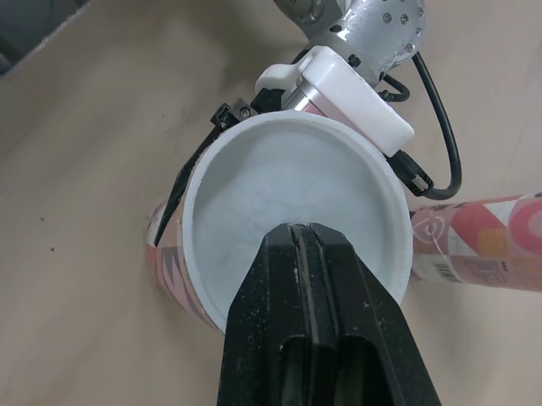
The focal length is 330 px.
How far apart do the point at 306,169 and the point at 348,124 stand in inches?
1.11

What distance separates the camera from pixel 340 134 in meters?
0.10

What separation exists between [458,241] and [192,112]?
0.20 m

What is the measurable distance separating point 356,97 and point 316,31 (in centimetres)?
10.0

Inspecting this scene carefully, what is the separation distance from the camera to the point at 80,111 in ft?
0.60

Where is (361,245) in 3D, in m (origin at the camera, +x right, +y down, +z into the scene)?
(0.029, 0.013, 0.108)

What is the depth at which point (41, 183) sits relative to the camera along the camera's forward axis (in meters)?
0.17

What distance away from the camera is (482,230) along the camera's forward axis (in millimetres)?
222

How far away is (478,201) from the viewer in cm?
24.2

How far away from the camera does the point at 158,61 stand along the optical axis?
0.666ft

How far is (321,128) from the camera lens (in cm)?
10.0

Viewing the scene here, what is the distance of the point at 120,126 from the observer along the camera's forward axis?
0.19 meters

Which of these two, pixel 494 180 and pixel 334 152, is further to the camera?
pixel 494 180

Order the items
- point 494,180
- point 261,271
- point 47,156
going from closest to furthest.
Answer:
point 261,271
point 47,156
point 494,180

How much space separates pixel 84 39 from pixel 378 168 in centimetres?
18.5

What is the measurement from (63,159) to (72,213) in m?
0.03

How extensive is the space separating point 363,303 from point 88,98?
0.19 metres

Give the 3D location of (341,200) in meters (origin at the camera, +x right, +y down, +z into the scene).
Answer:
(0.023, -0.001, 0.109)

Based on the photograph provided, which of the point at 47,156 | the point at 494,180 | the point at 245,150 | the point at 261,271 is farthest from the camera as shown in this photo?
the point at 494,180

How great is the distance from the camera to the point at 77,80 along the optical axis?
184 millimetres

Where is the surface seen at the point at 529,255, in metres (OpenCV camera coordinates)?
(0.152, 0.029, 0.194)

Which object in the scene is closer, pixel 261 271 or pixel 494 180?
pixel 261 271

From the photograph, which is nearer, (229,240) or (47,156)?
(229,240)
